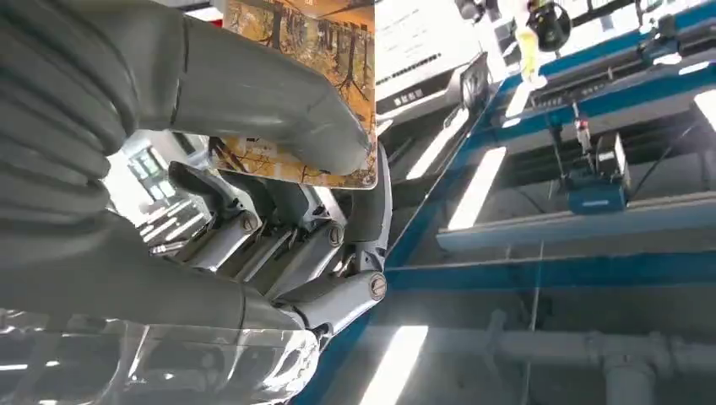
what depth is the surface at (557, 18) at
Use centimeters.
Approximately 142.4cm.
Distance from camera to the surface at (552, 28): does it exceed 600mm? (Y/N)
Y.
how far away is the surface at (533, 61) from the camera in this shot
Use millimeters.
Maybe 1526mm.
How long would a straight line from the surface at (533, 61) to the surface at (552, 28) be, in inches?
About 5.3in.
